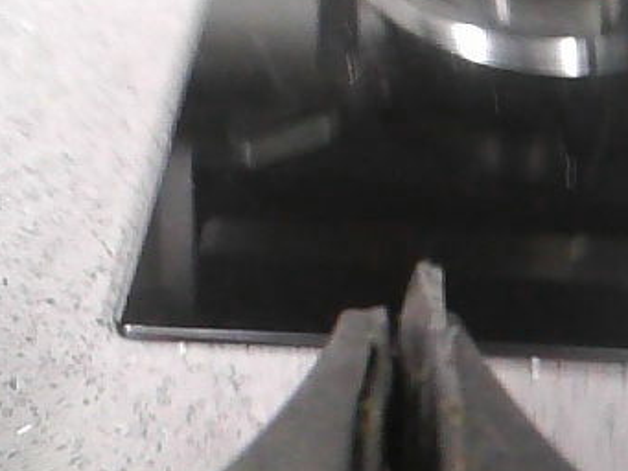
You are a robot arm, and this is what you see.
- What's the depth to the spot at (350, 275)? Tell me briefly.
- The spot at (350, 275) sits about 29.5 cm away.
- Guess how far the spot at (58, 311) is from the lens. Tell me briefly.
- Maybe 28.5 cm.
- Guess how far the spot at (186, 433) is from the lens. Tell me briefly.
- 25.7 cm from the camera.
